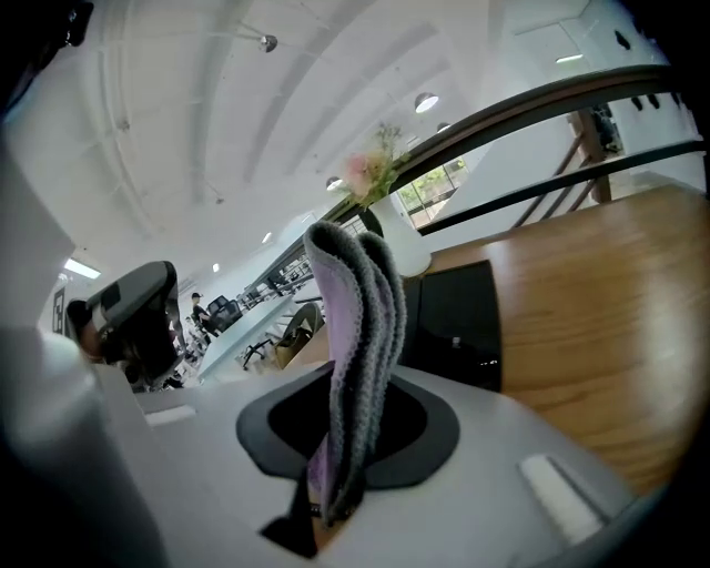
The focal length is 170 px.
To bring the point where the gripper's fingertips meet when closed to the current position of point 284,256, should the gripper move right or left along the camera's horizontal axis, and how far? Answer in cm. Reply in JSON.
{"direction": "left", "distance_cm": 45.4}

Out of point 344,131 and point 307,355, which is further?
point 344,131

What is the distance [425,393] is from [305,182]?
21.385ft

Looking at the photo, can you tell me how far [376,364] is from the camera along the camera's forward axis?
0.256 feet

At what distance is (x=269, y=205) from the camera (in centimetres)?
485.2

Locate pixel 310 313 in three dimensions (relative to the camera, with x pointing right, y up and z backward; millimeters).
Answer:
(-262, -199, -1021)

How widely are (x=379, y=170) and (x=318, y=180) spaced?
6.431m

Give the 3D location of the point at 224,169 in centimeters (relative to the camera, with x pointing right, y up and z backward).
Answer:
(-307.7, 271.5, -304.0)

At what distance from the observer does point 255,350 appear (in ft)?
8.677

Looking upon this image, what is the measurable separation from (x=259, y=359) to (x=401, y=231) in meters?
3.086

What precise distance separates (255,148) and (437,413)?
5.045 metres

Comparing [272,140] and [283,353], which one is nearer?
[283,353]

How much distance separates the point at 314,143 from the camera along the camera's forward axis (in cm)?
398.4

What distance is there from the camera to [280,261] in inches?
46.45

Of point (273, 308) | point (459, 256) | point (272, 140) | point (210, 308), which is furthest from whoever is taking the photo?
point (272, 140)

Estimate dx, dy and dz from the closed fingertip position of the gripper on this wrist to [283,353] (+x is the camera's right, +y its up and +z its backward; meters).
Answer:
(-0.371, -0.343, -0.743)

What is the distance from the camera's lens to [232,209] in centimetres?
409.1

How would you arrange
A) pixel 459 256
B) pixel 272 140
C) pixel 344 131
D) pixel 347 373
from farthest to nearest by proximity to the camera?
pixel 344 131 → pixel 272 140 → pixel 459 256 → pixel 347 373

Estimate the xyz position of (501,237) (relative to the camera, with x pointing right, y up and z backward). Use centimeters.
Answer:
(34.8, 10.1, -31.0)

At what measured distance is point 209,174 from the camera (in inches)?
111.04

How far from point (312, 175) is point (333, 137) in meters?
1.651

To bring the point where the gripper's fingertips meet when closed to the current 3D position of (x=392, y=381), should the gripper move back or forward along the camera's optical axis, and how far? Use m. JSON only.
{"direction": "back", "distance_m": 0.030}

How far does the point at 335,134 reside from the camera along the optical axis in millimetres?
3977

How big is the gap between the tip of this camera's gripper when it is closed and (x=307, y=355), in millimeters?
317

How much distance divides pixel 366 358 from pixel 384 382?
0.017 metres

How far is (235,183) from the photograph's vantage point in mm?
3774
